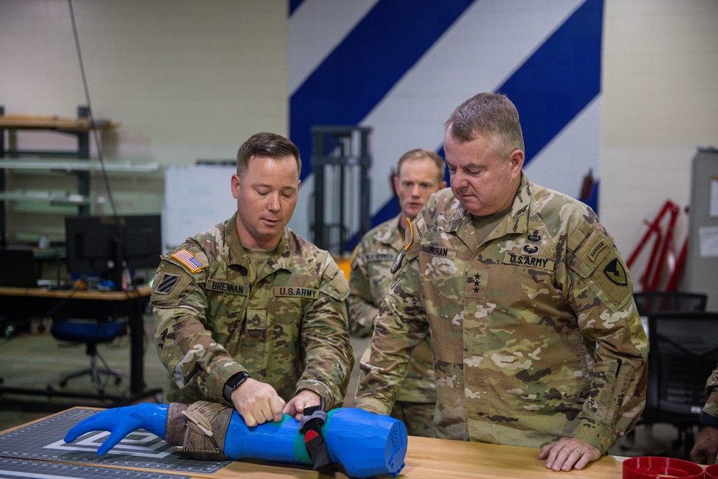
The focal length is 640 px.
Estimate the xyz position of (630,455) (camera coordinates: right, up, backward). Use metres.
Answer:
(1.53, -1.22, -3.62)

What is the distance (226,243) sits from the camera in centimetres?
177

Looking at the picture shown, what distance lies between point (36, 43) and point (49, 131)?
3.54 ft

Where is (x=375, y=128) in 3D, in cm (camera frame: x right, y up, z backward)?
(17, 119, -686)

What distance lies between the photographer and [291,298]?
1774 millimetres

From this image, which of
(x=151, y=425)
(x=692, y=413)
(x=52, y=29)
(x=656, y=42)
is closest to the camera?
(x=151, y=425)

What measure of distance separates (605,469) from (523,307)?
0.39 m

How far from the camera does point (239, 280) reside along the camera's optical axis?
1.76 metres

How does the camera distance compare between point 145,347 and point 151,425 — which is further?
point 145,347

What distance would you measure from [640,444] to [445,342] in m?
2.87

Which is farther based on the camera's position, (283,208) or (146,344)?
(146,344)

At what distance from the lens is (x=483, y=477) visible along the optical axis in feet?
4.22

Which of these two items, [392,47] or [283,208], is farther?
[392,47]

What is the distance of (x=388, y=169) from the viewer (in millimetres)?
6840

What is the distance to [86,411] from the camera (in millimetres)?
1787

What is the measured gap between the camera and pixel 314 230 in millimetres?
6145

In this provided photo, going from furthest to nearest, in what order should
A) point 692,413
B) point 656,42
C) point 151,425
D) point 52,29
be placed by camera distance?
point 52,29 > point 656,42 > point 692,413 > point 151,425

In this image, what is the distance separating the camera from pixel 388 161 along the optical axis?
6.82m

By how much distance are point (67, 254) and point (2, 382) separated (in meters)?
1.23

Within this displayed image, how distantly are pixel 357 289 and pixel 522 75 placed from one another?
451 cm

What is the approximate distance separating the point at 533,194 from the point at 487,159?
0.19 meters

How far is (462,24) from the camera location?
21.6 ft

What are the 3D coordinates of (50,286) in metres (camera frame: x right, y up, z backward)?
(-2.26, -0.34, -4.71)
